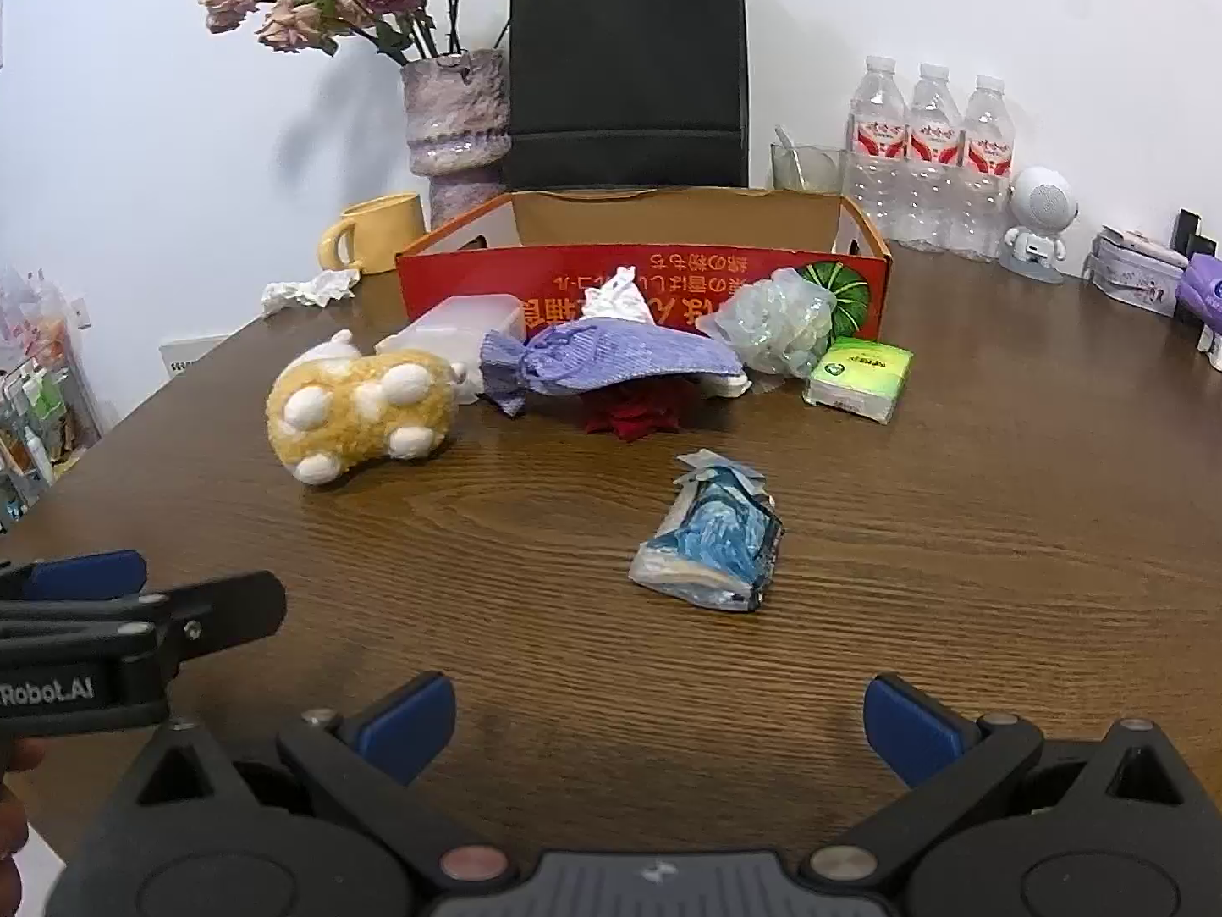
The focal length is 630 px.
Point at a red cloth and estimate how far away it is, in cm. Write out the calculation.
Position in the image: (629, 410)
Endpoints: (584, 422), (697, 395)
Apparent span = √((697 - 584)² + (422 - 395)²) = 116 px
True span ≈ 6.0 cm
Depth = focal length · true span / apparent span = 630 · 6.0 / 116 = 32.6 cm
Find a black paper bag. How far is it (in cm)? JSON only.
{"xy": [629, 69], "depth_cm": 52.4}
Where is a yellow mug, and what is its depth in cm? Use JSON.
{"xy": [380, 226], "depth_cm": 58.4}
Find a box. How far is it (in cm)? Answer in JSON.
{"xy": [723, 222], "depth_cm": 54.8}
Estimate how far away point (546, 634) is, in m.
0.223
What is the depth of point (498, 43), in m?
0.598
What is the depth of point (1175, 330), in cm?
51.4
